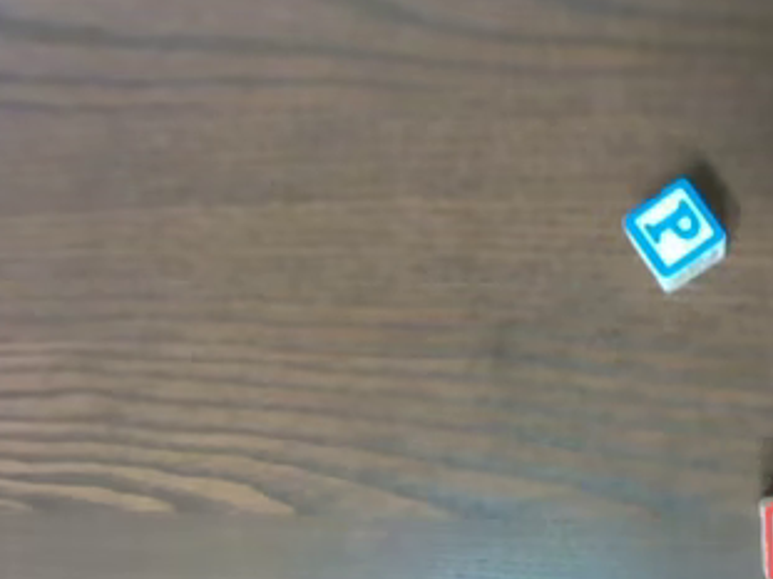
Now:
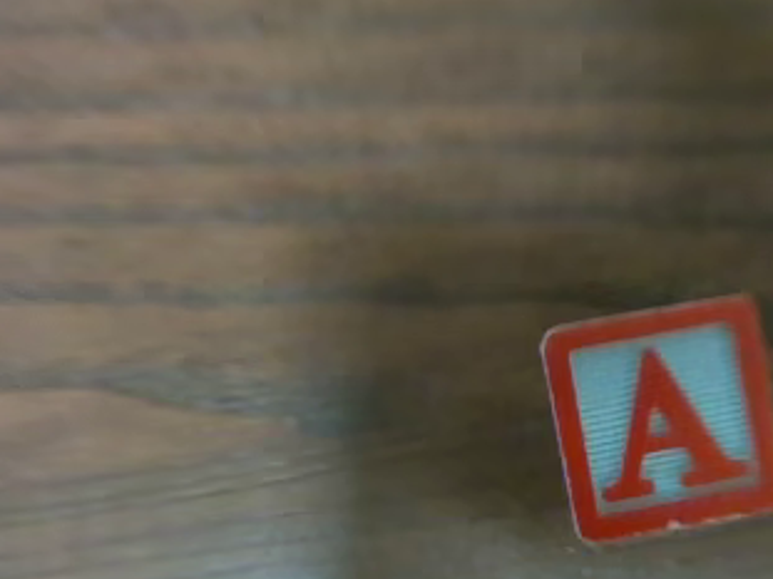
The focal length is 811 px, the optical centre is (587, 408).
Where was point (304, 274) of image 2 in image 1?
[664, 453]
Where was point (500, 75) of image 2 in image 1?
[756, 380]
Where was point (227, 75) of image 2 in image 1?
[643, 367]
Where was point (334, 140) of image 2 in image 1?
[683, 399]
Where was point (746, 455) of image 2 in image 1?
out of view
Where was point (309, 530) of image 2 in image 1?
[652, 557]
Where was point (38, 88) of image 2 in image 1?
[567, 363]
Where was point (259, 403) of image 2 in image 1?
[639, 503]
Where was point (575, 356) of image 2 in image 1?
out of view
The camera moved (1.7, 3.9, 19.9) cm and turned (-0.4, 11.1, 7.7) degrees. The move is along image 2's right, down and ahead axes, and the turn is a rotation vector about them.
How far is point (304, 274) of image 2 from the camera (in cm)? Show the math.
Same point in image 1: (664, 453)
Lens distortion: small
Corrected for the turn = (664, 453) rotated by (0.4, -11.1, -7.7) degrees = (512, 447)
Shift in x = 512 - 304 = 208 px
Pixels from centre = 512 - 587 = -75 px
Depth = (focal length * move right - pixels from centre * move ahead) / shift = (811 * 1.7 - (-75) * 19.9) / 208 = (1378.7 - (-1492.5)) / 208 = 2871.2 / 208 = 13.8 cm
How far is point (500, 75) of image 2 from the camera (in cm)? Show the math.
Same point in image 1: (756, 380)
Lens distortion: small
Corrected for the turn = (756, 380) rotated by (0.4, -11.1, -7.7) degrees = (591, 363)
Shift in y = 363 - 75 = 288 px
Pixels from centre = 363 - 408 = -45 px
Depth = (focal length * move down - pixels from centre * move ahead) / shift = (811 * 3.9 - (-45) * 19.9) / 288 = (3162.9 - (-895.5)) / 288 = 4058.4 / 288 = 14.1 cm
